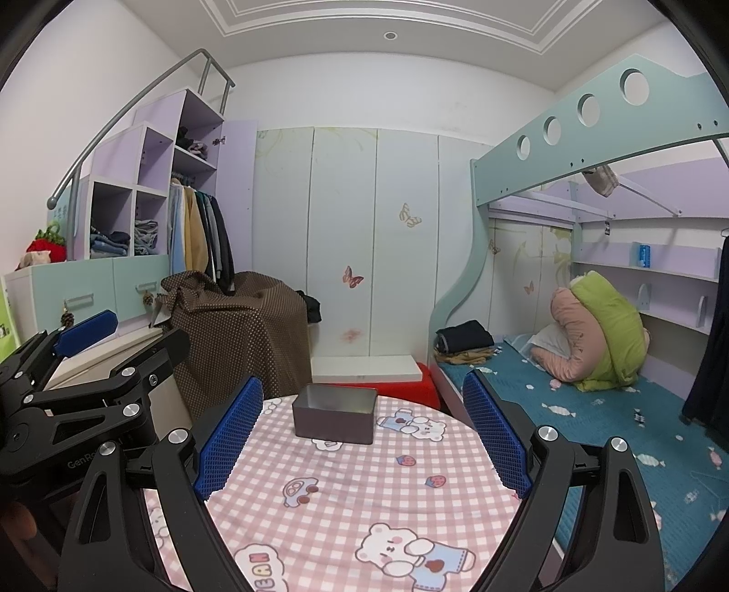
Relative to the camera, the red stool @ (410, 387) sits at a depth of 146 cm.
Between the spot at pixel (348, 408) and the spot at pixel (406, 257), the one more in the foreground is the spot at pixel (348, 408).
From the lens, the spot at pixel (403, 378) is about 150 cm away.
